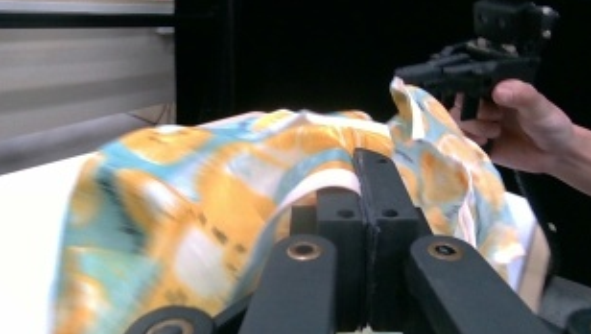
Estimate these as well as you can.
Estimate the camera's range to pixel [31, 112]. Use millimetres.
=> Depth: 1464 mm.
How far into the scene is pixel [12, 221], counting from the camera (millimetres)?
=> It's roughly 413 mm from the lens.
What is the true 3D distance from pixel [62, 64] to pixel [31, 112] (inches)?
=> Roughly 7.8 in in a straight line.
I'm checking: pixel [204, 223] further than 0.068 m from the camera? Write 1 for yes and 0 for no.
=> 1
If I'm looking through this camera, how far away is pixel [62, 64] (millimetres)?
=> About 1473 mm.
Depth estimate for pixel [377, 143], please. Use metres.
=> Somewhere near 0.127 m.
